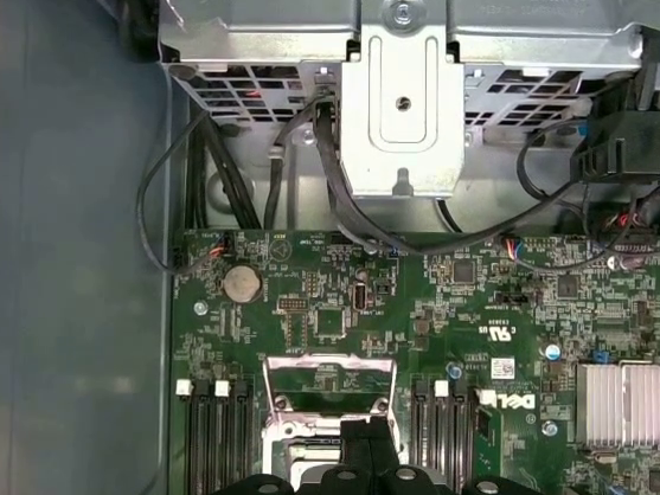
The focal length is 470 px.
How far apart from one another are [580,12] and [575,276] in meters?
0.139

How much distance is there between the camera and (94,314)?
188mm

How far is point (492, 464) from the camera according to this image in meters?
0.231

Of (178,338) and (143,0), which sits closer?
(143,0)

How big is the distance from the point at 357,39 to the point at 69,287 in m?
0.144

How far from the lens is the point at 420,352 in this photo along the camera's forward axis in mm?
260

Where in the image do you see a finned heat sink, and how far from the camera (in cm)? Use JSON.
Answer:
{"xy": [625, 402], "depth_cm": 24.7}

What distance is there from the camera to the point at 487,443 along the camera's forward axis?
9.29 inches

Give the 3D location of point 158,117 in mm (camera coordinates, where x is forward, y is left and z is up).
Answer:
(247, 90, 68)

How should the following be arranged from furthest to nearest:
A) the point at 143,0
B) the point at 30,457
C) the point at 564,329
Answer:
1. the point at 564,329
2. the point at 143,0
3. the point at 30,457

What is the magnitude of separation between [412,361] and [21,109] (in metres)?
0.210

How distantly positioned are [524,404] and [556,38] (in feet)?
0.610

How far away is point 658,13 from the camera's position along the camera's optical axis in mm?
155

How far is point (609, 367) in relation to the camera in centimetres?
24.9

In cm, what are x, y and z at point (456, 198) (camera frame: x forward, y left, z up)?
(27.4, -7.4, 2.9)

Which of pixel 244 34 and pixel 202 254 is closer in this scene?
pixel 244 34

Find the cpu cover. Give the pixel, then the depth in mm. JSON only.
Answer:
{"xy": [331, 361], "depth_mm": 261}

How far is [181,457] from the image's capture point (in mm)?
260

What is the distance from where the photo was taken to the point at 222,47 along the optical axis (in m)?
0.187
